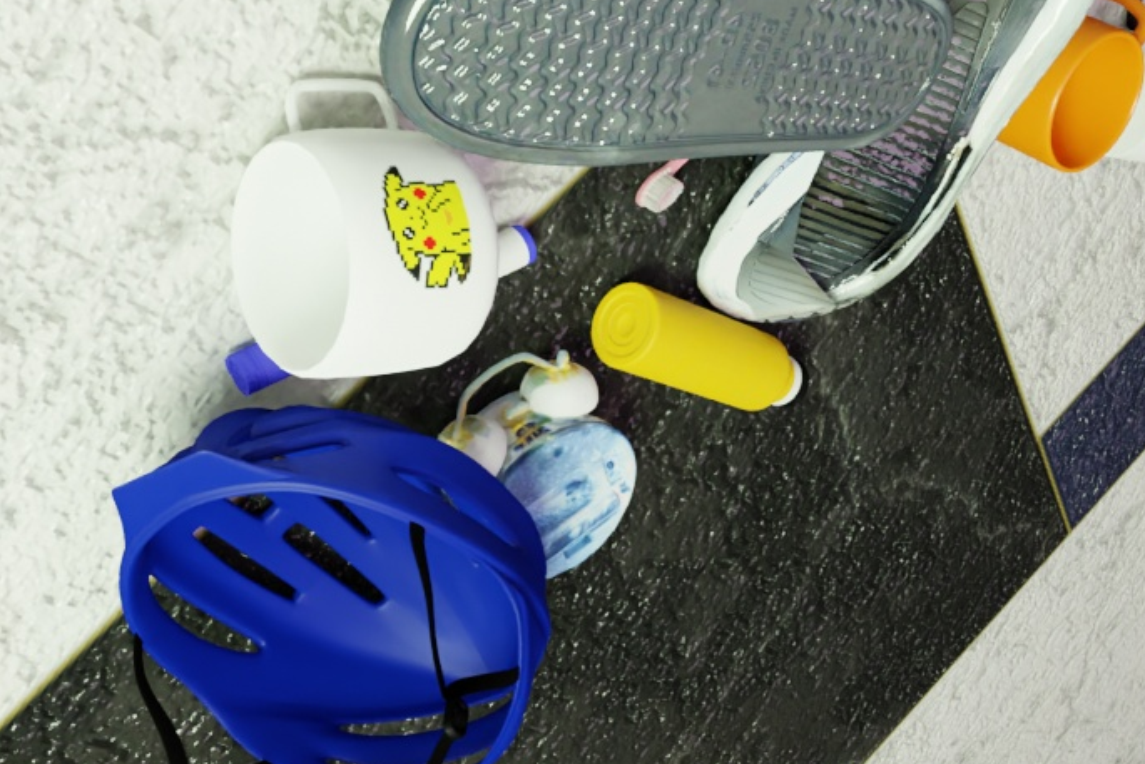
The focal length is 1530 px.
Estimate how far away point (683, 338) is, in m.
0.775
